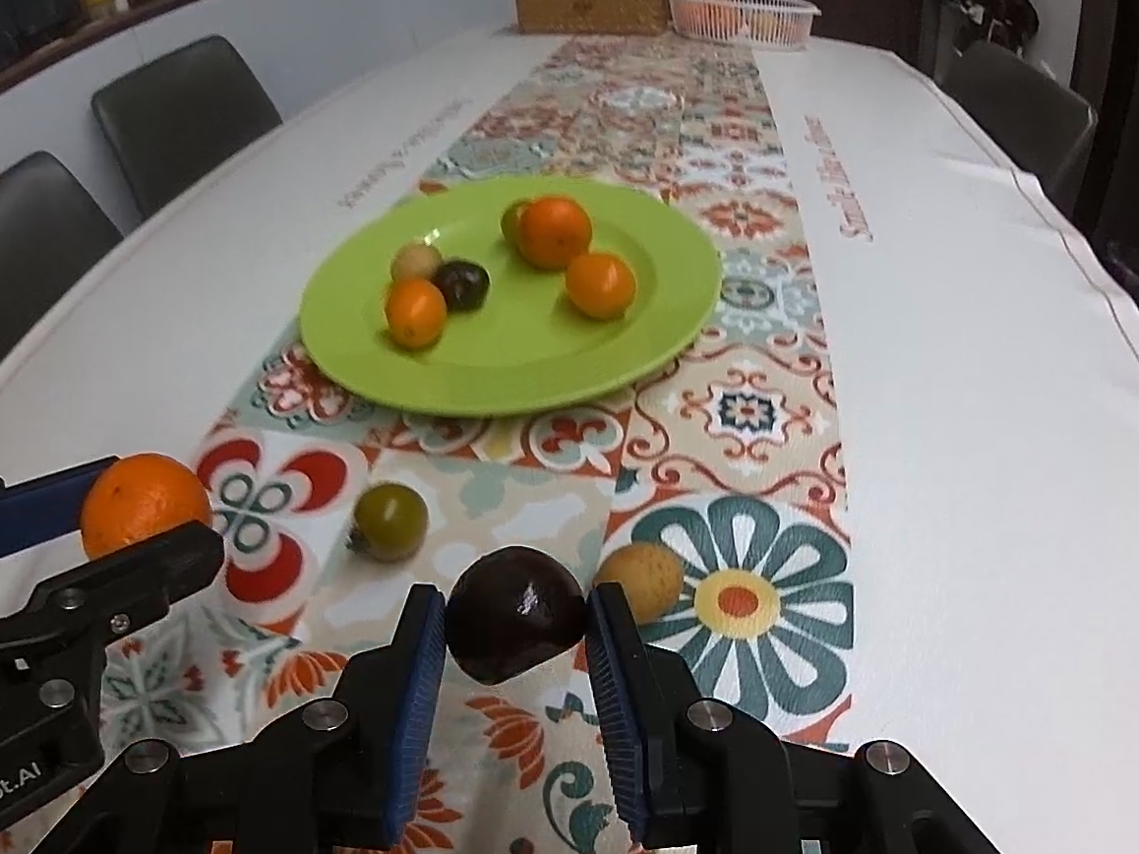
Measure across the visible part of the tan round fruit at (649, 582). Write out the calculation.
True size ≈ 2.5 cm
Edges: (616, 551), (674, 606)
Apparent size = √((674 − 616)² + (606 − 551)²) = 80 px
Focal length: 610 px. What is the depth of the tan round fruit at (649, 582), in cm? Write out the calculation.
Distance = focal length × true size / apparent size = 610 × 2.5 / 80 = 19.1 cm
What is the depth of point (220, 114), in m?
0.955
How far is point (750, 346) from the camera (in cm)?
27.3
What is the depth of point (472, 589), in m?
0.112
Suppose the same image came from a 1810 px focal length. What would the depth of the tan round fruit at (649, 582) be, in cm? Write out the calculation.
Distance = focal length × true size / apparent size = 1810 × 2.5 / 80 = 56.6 cm
